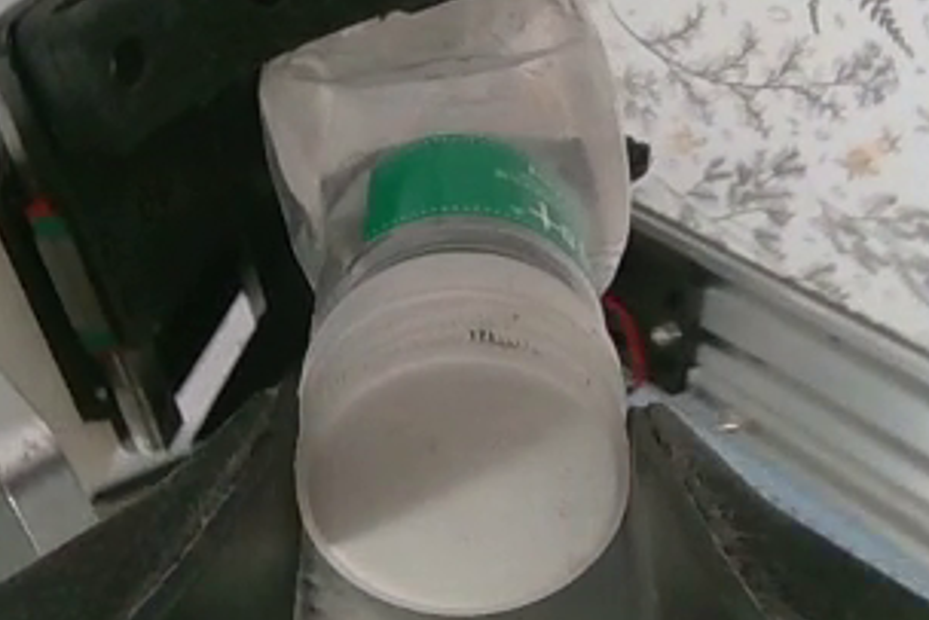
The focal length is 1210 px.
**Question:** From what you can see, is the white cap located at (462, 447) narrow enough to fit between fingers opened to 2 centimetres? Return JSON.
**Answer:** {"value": false}

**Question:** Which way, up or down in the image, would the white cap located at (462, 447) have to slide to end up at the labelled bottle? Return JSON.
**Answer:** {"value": "up"}

